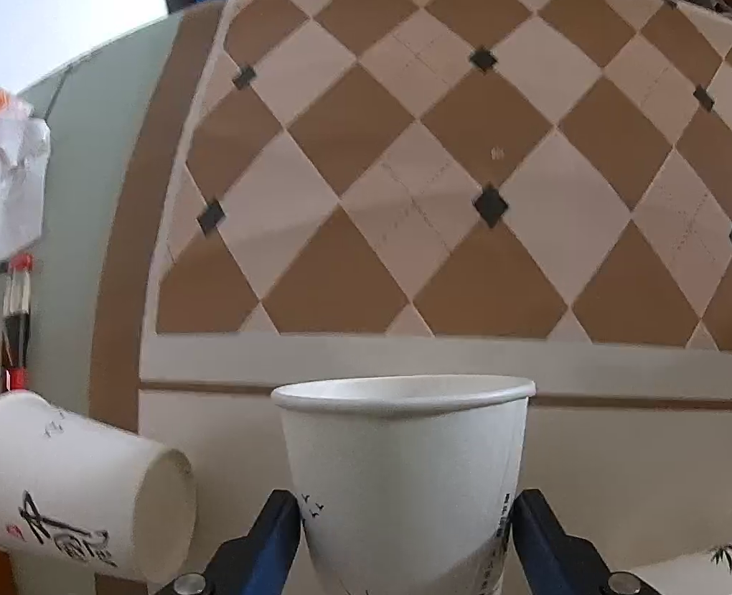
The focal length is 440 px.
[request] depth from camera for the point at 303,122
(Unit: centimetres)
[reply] 19.8
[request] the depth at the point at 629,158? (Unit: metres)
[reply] 0.168
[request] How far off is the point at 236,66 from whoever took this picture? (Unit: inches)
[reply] 8.6
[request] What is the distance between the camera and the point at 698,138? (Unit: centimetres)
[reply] 16.5
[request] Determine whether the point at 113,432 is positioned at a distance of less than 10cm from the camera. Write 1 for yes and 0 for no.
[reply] 0
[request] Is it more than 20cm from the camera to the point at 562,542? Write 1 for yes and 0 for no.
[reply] 0
